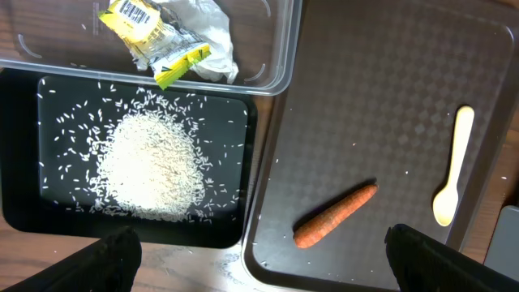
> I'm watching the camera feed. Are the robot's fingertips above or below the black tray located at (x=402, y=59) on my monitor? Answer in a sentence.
In the picture, the robot's fingertips are below the black tray located at (x=402, y=59).
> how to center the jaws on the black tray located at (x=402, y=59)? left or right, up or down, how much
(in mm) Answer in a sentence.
To point right at the black tray located at (x=402, y=59), I need to shift 177 mm to the right and 26 mm up.
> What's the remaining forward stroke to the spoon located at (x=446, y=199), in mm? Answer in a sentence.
The forward offset of the spoon located at (x=446, y=199) from the gripper's fingertips along the gripper's axis is 217 mm.
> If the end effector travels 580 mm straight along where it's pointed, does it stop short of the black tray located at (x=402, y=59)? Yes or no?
No.
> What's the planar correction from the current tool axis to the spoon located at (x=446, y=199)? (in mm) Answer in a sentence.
The sideways and vertical offset from the gripper's axis to the spoon located at (x=446, y=199) is 252 mm to the right and 149 mm down.
